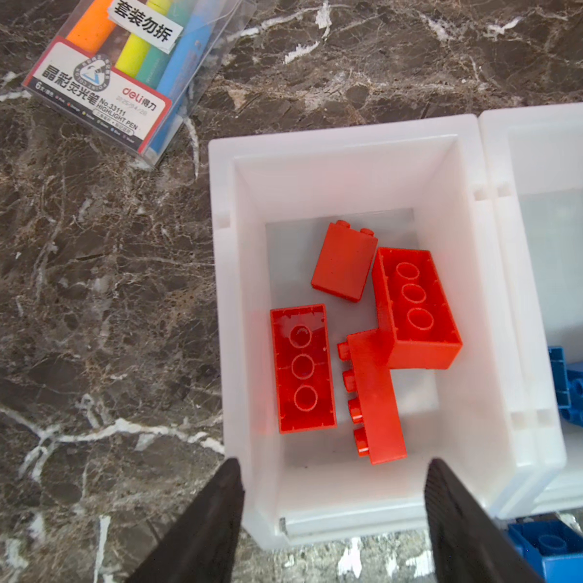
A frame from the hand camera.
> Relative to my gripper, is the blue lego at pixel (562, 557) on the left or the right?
Right
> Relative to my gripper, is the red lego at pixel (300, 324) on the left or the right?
Left
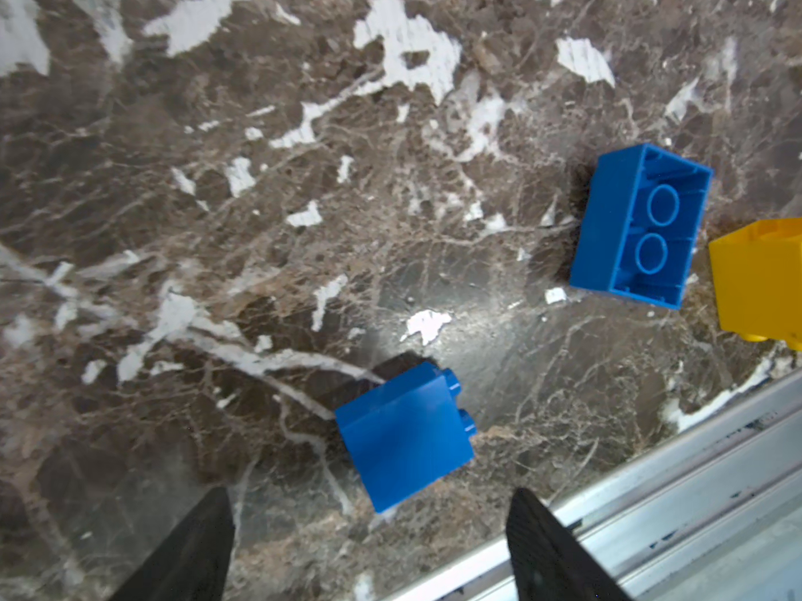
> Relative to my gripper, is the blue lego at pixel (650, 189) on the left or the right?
Right
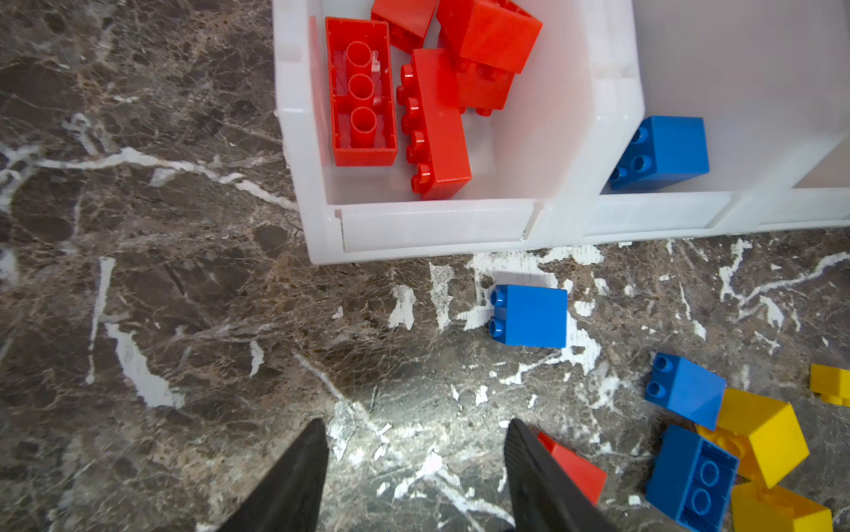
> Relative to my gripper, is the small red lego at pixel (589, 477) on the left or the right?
Right
